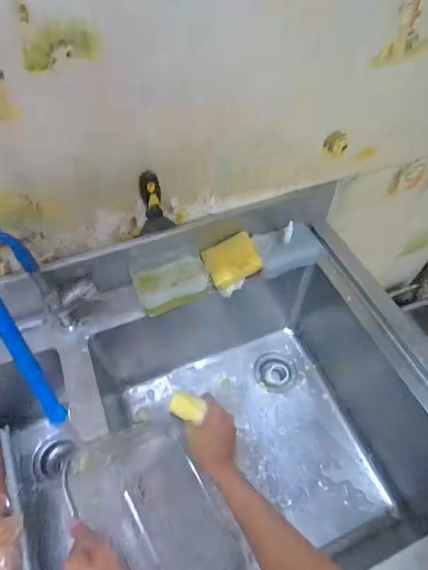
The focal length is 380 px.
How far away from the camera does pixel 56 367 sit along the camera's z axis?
0.682 metres

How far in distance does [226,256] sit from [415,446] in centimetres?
51.6

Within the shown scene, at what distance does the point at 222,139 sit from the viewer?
0.651 meters

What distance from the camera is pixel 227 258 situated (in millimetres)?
760

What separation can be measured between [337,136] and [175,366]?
2.227 feet

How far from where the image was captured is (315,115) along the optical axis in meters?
0.657

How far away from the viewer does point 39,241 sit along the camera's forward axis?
2.045ft

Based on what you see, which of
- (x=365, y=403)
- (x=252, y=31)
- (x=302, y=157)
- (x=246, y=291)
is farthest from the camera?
(x=246, y=291)

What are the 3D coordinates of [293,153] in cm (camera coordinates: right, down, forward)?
(14.7, -24.4, 69.7)

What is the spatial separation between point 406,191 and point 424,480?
0.650 meters

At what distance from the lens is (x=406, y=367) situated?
26.53 inches

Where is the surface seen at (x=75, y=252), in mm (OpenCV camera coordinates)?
(-243, -57, 659)

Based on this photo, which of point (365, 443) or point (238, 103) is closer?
point (238, 103)

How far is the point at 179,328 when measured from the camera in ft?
3.321

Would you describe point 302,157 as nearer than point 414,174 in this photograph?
Yes

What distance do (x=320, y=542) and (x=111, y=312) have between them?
25.14 inches

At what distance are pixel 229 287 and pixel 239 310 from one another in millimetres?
339

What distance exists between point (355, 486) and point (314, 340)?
0.340m

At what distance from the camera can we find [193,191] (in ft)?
2.243

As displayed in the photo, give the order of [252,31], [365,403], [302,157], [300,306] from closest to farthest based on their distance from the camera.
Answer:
[252,31], [302,157], [365,403], [300,306]

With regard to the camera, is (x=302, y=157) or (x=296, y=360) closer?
(x=302, y=157)

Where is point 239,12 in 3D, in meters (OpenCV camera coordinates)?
(0.038, -0.405, 0.559)

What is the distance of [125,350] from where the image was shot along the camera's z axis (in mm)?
907
